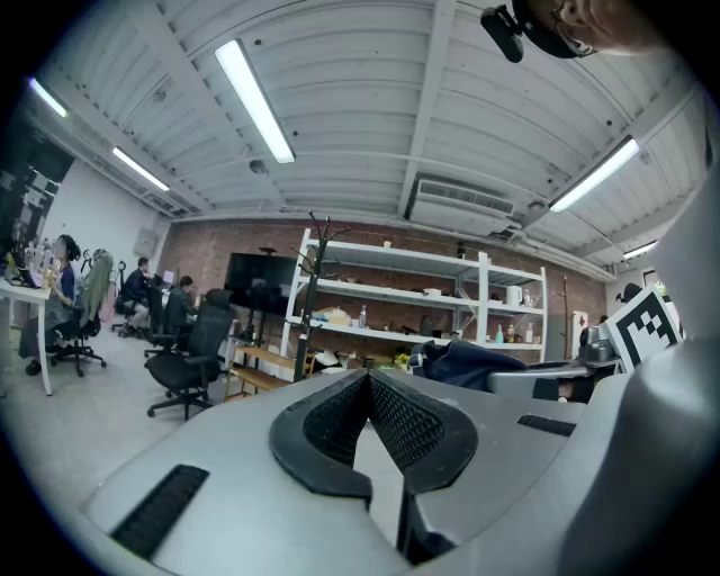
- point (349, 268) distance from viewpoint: 234 cm.
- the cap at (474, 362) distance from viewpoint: 17 cm.
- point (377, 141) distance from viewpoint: 143 cm.
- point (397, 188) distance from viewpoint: 210 cm.
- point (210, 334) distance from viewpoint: 116 cm.
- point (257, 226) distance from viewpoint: 258 cm.
